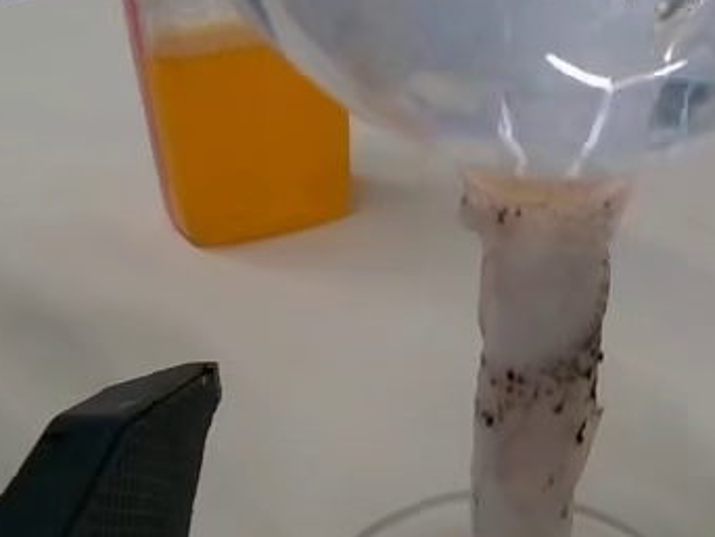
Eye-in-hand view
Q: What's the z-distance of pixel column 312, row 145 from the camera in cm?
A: 25.3 centimetres.
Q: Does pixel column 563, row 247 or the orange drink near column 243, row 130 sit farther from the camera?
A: The orange drink near column 243, row 130.
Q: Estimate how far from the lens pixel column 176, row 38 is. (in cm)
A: 22.3 centimetres.
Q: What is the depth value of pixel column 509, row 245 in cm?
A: 7.9 centimetres.
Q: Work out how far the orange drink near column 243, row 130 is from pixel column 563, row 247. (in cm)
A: 17.5 centimetres.
